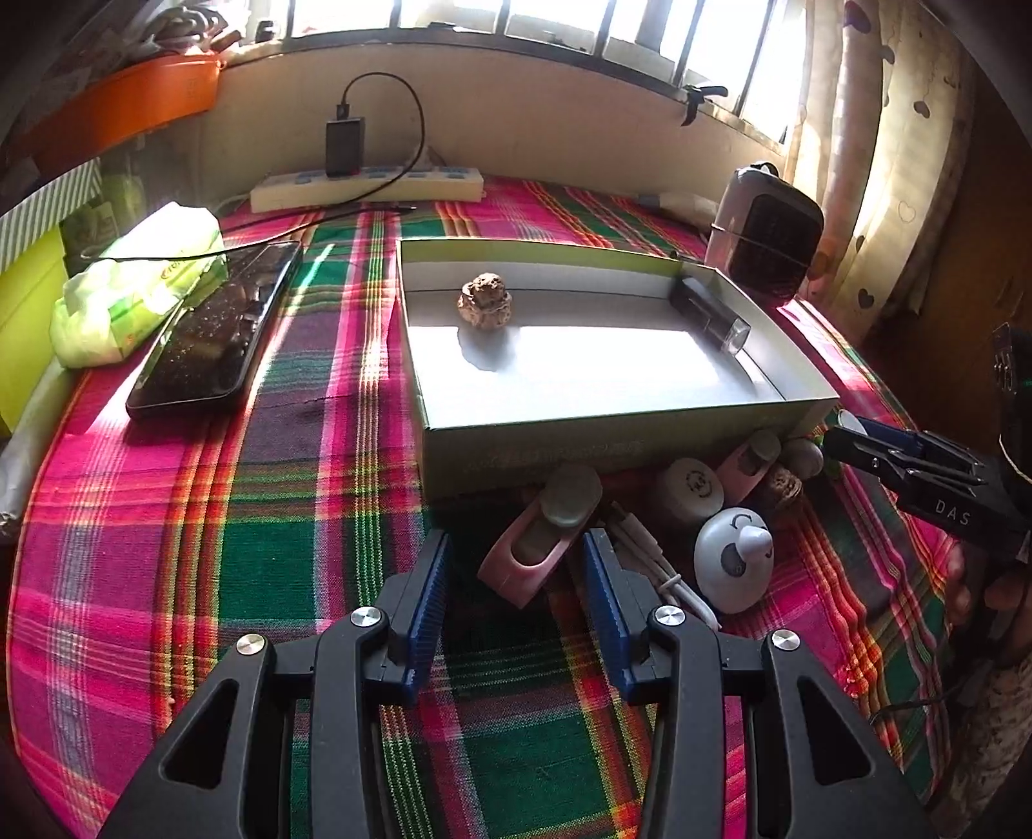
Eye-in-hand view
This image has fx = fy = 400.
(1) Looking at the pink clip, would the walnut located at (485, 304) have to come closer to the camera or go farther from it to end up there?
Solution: closer
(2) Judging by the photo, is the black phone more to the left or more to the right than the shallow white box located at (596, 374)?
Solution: left
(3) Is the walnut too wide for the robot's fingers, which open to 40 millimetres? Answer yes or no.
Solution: no
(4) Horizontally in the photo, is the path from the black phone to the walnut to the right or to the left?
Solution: right
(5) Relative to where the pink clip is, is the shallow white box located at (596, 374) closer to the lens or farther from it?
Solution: farther
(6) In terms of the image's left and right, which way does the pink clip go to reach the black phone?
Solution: left
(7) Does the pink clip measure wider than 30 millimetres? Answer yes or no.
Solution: no
